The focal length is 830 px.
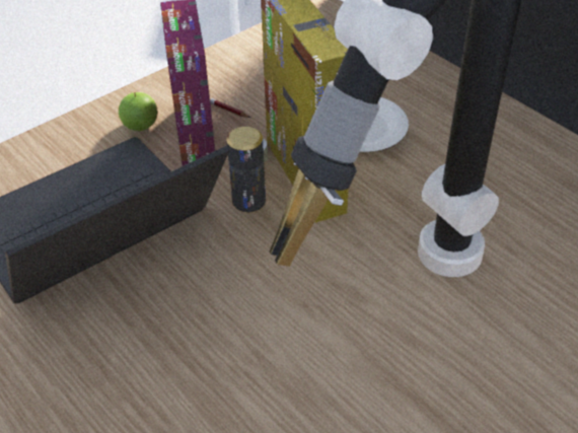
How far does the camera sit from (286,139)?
1.29m

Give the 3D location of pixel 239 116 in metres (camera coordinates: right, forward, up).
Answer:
(-0.087, 1.457, 0.177)

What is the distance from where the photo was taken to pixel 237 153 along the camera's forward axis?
3.925 feet

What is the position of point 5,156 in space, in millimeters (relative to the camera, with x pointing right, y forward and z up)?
(-476, 1389, 100)

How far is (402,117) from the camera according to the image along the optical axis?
142.6cm

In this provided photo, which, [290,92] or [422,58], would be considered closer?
[422,58]

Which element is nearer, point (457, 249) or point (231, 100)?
point (457, 249)

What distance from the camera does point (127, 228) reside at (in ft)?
3.78

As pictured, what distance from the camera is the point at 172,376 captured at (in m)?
1.07

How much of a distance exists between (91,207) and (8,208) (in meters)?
0.13

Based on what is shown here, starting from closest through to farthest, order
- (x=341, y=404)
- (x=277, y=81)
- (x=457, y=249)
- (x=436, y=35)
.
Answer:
(x=341, y=404) < (x=457, y=249) < (x=277, y=81) < (x=436, y=35)

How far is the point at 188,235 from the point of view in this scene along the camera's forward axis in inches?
49.22

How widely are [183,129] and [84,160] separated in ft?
0.60

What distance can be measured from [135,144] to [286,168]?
263mm

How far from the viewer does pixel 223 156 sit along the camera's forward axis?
112.1cm

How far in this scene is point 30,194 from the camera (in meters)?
1.30

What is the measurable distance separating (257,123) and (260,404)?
22.38 inches
